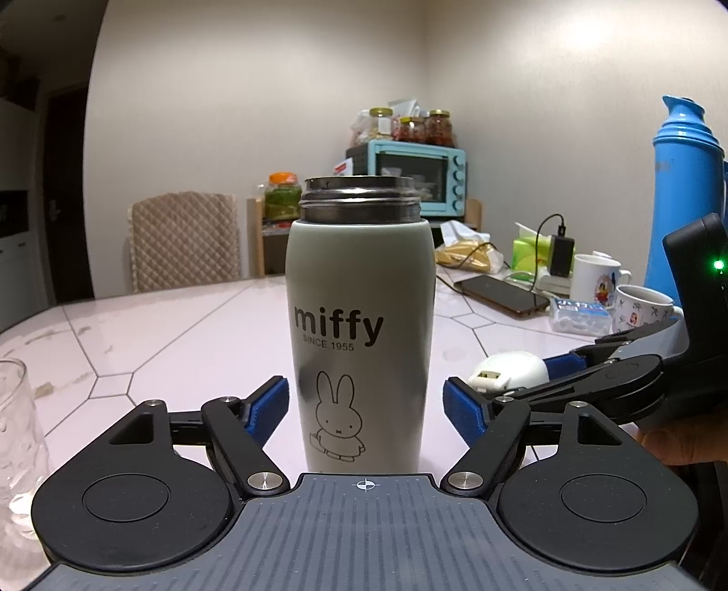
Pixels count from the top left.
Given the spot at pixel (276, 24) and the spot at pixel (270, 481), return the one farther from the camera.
The spot at pixel (276, 24).
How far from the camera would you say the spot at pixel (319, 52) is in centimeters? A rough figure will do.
About 121 centimetres.
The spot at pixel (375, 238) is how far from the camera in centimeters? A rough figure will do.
About 12 centimetres.
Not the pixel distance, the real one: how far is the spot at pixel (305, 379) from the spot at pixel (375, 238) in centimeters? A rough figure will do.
About 7 centimetres.
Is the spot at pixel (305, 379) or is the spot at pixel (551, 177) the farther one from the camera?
The spot at pixel (551, 177).
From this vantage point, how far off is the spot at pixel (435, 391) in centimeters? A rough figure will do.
About 28 centimetres.
